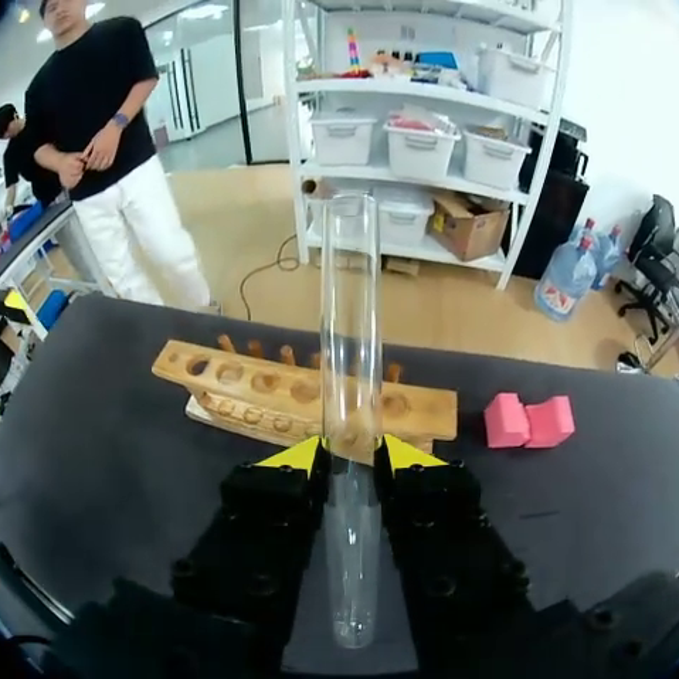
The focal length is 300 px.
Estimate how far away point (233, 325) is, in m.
0.347
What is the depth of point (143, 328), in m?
0.339
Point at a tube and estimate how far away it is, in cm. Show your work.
Location: (352, 343)
Endpoints: (323, 421), (380, 421)
Apparent size = 380 - 323 = 57 px
Physical size ≈ 2.0 cm
Distance = focal length · physical size / apparent size = 300 · 2.0 / 57 = 10.5 cm
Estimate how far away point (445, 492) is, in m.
0.069
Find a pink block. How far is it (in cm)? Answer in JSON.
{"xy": [506, 417], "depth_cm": 24.0}
